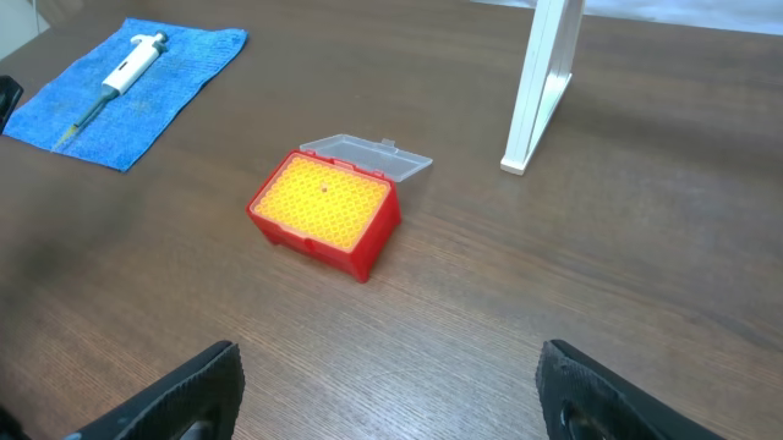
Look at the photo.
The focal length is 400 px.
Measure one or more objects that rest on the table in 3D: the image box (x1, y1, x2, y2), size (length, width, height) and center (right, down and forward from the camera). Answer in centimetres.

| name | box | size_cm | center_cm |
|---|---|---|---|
| red pipette tip box | [246, 150, 401, 282] | [12.7, 9.2, 6.0] | [-6.2, -0.2, 39.5] |

